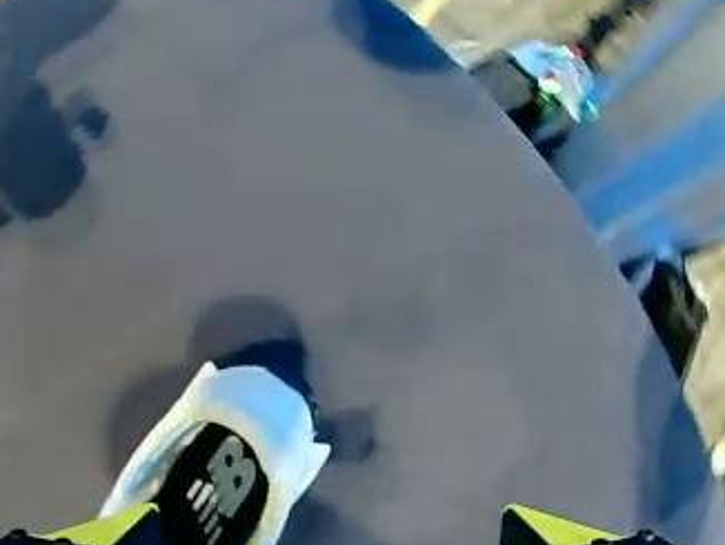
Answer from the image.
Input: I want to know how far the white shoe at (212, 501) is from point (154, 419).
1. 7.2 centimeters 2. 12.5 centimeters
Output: 1.
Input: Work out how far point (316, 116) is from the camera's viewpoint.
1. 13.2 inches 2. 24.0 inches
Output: 1.
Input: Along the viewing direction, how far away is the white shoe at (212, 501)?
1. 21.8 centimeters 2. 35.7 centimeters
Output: 1.
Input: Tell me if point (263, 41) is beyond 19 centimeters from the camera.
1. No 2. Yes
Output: 2.
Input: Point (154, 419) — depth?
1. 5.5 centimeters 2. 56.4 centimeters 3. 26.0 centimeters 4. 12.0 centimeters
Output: 3.
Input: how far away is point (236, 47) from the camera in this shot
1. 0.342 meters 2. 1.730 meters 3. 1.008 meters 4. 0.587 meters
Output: 1.
